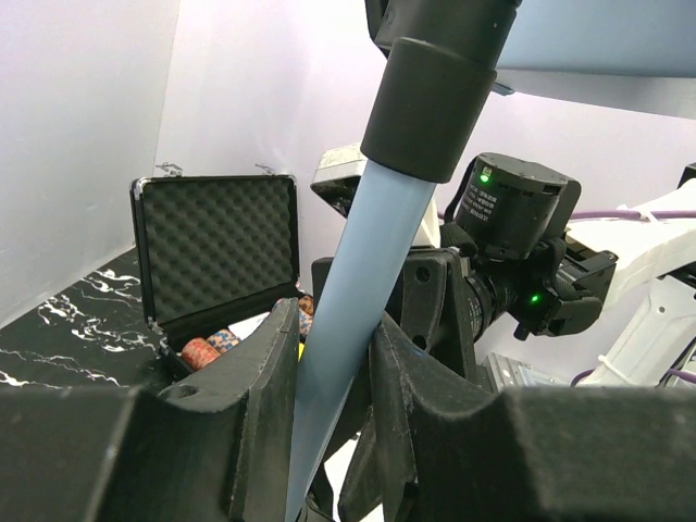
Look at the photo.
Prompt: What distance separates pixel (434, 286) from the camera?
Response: 0.195 m.

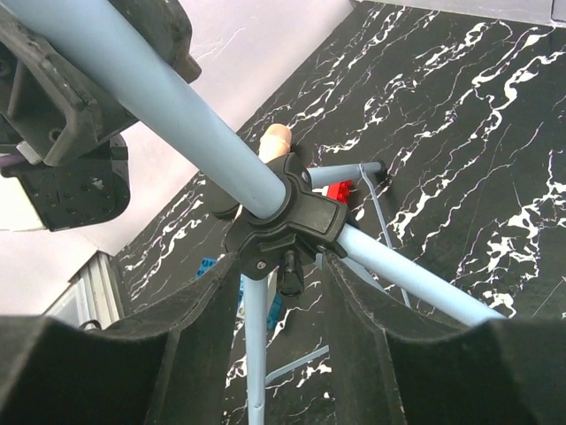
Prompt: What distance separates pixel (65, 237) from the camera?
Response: 0.681 m.

